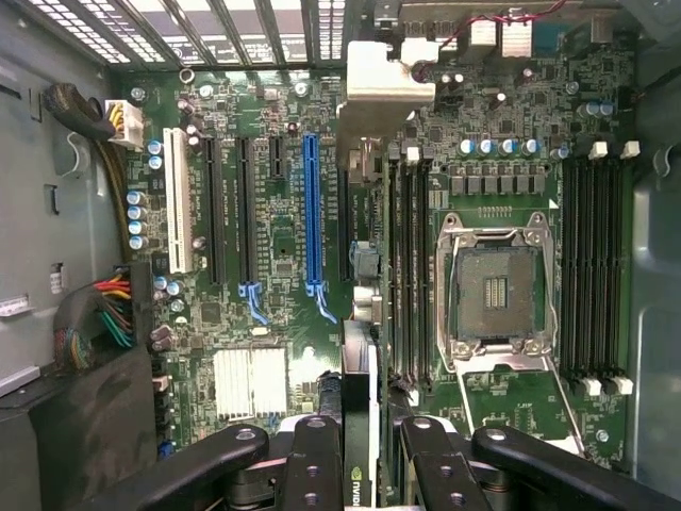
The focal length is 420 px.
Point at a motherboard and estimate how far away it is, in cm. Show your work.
Position in the image: (256, 233)
Edges: (135, 250), (628, 250)
Size in the image = 628 - 135 = 493 px
Physical size: about 31.5 cm
Distance from the camera = focal length * physical size / size in the image = 420 * 31.5 / 493 = 26.8 cm
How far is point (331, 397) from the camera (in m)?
0.133
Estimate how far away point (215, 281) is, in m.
0.257
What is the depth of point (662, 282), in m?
0.250
